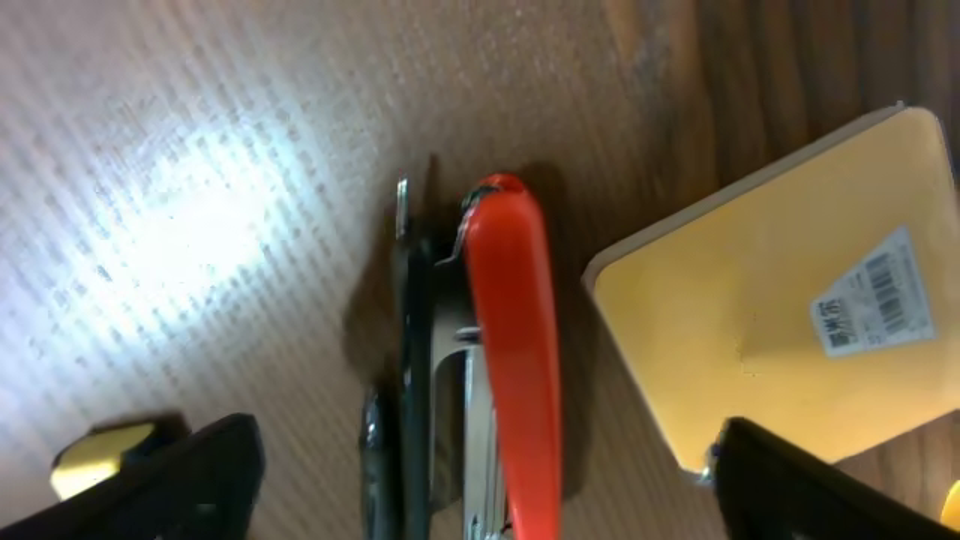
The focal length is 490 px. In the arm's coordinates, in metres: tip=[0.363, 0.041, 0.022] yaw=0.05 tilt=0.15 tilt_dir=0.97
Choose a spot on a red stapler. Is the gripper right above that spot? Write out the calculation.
Red stapler: pixel (510, 345)
Spot straight below the gripper: (473, 398)
Error right in the picture ~ 0.008 m
Error up in the picture ~ 0.016 m
Picture right, in the arm's axes = (cos(yaw), sin(yaw)) = (cos(0.05), sin(0.05)) = (0.999, 0.050)
Picture up, in the arm's axes = (-sin(yaw), cos(yaw)) = (-0.050, 0.999)
Move = error right * picture right + error up * picture up = 0.008 * (0.999, 0.050) + 0.016 * (-0.050, 0.999) = (0.007, 0.016) m
New position = tip + move = (0.363, 0.041) + (0.007, 0.016) = (0.370, 0.057) m
Distance to move = sqrt(0.007**2 + 0.016**2) = 0.017 m
Lined up (within 0.02 m)? 0.017 < 0.02, so yes
